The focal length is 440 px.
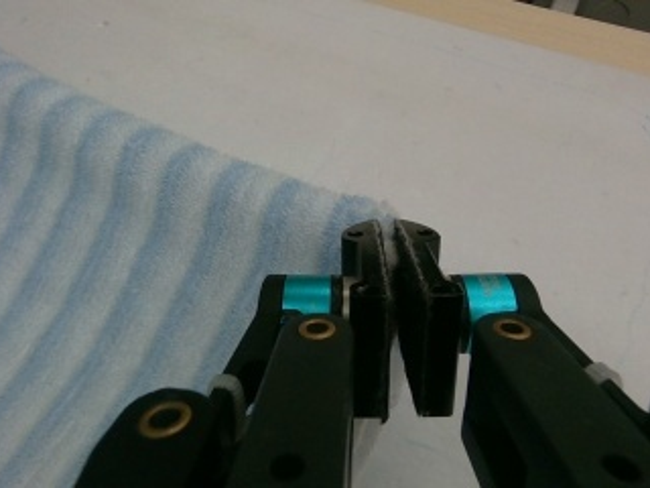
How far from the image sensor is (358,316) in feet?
0.256

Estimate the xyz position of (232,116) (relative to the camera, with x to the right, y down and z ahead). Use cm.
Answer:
(-4.5, -6.2, 21.7)

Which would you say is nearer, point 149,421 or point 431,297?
point 149,421

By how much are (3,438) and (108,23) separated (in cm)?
24.4

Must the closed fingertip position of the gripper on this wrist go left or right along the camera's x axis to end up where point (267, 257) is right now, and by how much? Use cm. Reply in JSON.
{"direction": "left", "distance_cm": 3.0}

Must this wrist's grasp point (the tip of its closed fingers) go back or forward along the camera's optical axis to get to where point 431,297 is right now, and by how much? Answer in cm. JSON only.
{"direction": "back", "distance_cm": 3.7}

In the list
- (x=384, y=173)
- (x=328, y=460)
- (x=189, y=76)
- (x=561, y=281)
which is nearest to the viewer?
(x=328, y=460)

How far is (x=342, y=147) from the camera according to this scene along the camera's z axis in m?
0.198

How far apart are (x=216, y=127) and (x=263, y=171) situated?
80 millimetres

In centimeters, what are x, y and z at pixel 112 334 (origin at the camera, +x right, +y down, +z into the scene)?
(-7.3, 3.1, 15.5)

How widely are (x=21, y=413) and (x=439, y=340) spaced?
14.2cm

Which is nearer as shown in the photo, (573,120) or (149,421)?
(149,421)

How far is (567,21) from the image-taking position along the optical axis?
0.240m

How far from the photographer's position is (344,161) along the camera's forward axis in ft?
0.634

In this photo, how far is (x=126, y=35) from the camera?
0.882ft

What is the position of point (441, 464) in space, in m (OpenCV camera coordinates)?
(0.034, 0.063, 0.125)

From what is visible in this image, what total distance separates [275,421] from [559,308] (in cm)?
12.9

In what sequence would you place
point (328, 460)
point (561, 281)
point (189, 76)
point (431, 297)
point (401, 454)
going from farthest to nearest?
point (189, 76) > point (561, 281) > point (401, 454) > point (431, 297) > point (328, 460)

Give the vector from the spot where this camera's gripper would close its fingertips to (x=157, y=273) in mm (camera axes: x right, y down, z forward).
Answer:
(-66, 3, 31)

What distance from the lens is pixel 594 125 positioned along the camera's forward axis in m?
0.191

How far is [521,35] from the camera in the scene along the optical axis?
0.236m

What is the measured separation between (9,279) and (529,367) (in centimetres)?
19.1

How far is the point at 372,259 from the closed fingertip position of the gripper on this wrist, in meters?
0.023

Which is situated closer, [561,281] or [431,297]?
[431,297]

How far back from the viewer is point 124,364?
0.488ft

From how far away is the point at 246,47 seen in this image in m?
0.249

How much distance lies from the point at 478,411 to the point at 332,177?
0.134 meters
